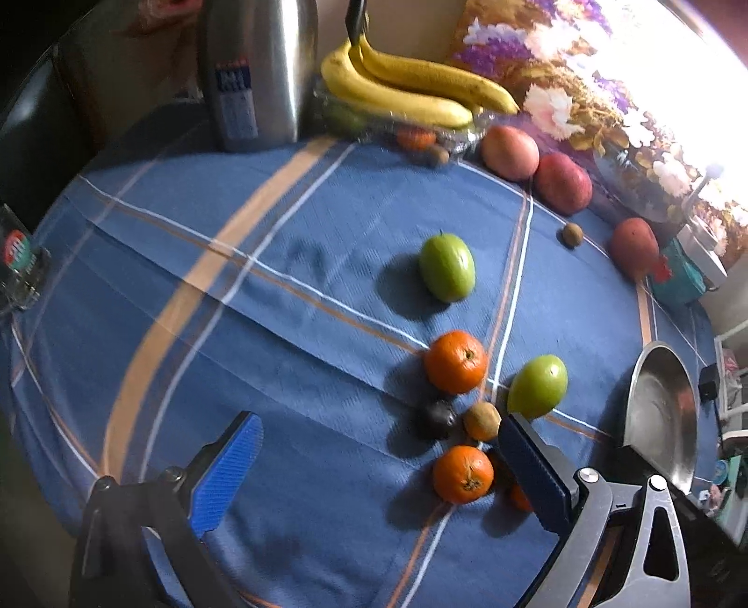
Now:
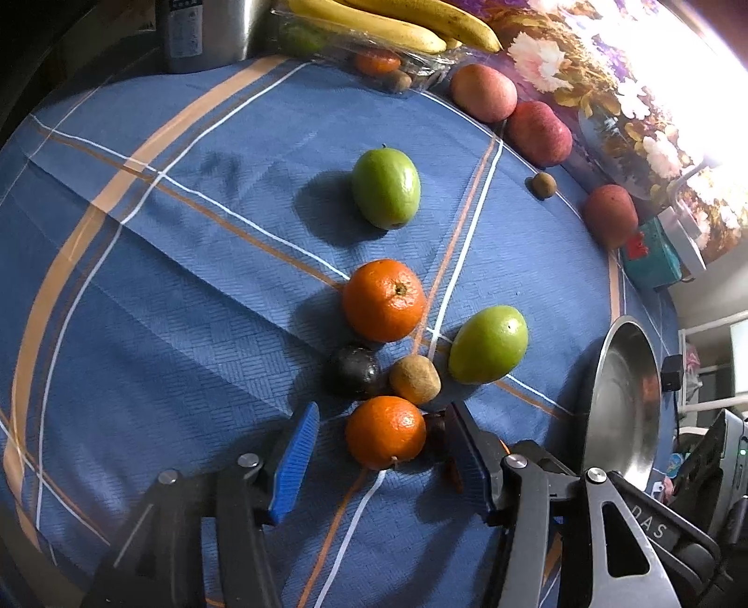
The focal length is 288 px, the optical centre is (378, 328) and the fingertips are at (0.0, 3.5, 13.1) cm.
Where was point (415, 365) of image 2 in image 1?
[483, 409]
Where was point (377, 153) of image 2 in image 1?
[438, 241]
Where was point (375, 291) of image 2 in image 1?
[451, 358]
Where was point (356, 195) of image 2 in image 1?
[425, 277]
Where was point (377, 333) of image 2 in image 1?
[453, 388]
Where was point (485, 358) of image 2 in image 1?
[534, 398]
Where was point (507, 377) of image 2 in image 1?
[553, 411]
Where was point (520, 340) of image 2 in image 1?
[561, 382]
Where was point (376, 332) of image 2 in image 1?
[452, 387]
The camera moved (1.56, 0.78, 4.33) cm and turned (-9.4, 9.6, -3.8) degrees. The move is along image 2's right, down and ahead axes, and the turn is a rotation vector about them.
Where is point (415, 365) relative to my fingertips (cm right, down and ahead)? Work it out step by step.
In image 1: (483, 409)
Lens distortion: too large to triangulate
Depth by eye ≈ 13.5 cm
Right of the camera = (x − centre x) × depth / focal length = (415 − 378) × 13.5 / 288 = 1.7 cm
Down from the camera = (y − centre y) × depth / focal length = (365 − 328) × 13.5 / 288 = 1.7 cm
Offset = (right, down, depth) − fingertips = (1.7, 1.7, 13.5) − (0.0, 3.5, 13.1) = (1.7, -1.8, 0.4) cm
Between the fingers? maybe
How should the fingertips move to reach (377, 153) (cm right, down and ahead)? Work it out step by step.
In image 1: (438, 241)
Lens distortion: too large to triangulate
Depth by eye ≈ 13.7 cm
Right of the camera ≈ 0.0 cm
Down from the camera ≈ -9.6 cm
Offset = (right, down, depth) − fingertips = (0.0, -9.6, 13.7) − (0.0, 3.5, 13.1) = (0.0, -13.1, 0.6) cm
Between the fingers? no
